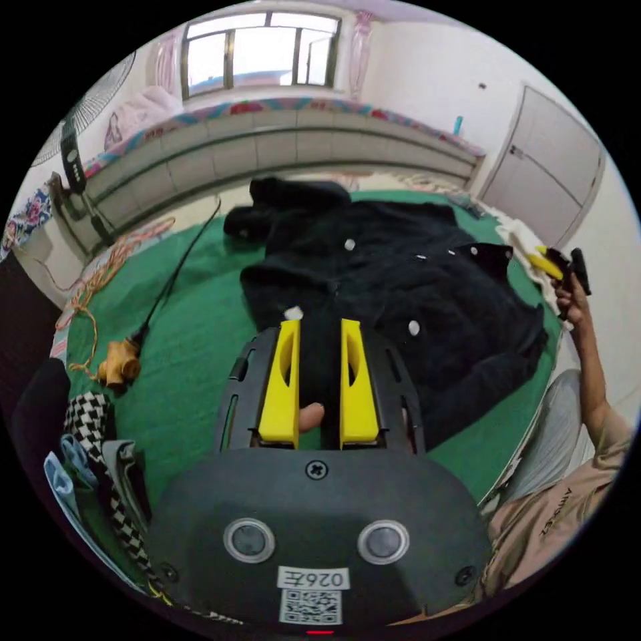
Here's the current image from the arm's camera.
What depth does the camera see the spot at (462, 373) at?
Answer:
226mm.
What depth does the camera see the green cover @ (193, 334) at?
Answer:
237mm.
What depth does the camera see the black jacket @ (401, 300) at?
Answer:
269mm.
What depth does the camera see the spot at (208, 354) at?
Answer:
225mm.
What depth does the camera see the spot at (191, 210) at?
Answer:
402mm.
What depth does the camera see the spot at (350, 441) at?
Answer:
62mm.
